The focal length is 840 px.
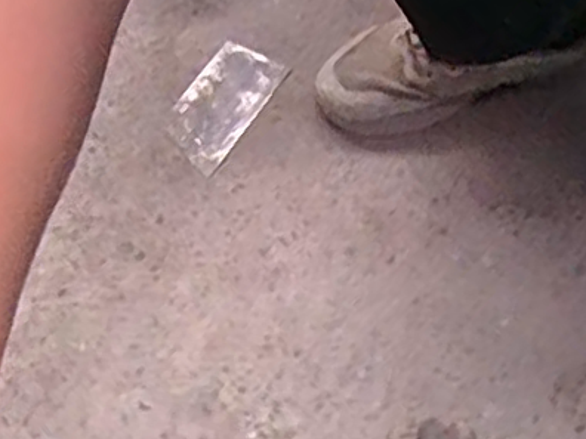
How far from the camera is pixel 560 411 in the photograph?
2.156 feet

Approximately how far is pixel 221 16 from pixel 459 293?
1.246 ft

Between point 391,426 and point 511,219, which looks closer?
point 391,426

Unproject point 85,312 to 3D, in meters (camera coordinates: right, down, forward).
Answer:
(-0.173, 0.077, 0.690)

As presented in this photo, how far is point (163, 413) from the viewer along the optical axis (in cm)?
65.4

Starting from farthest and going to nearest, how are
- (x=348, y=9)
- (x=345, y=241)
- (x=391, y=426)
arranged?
(x=348, y=9)
(x=345, y=241)
(x=391, y=426)

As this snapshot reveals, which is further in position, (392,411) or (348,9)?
(348,9)

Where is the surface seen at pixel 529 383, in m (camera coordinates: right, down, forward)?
(0.182, 0.127, 0.669)

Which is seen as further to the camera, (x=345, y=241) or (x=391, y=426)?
(x=345, y=241)

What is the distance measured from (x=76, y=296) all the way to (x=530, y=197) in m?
0.401

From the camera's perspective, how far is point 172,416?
25.67 inches

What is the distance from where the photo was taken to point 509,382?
26.41 inches

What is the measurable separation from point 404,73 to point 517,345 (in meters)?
0.250

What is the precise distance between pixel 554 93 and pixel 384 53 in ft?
0.535

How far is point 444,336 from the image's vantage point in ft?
2.267

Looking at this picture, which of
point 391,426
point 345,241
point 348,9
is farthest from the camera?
point 348,9

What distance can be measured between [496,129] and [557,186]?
74 millimetres

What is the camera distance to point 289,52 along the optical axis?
2.745 feet

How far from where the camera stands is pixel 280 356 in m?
0.679

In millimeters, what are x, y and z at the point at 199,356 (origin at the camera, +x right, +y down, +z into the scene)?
(-76, 111, 678)

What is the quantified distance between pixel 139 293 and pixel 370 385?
205mm

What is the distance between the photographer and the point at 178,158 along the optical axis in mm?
778

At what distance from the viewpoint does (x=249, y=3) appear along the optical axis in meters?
0.876
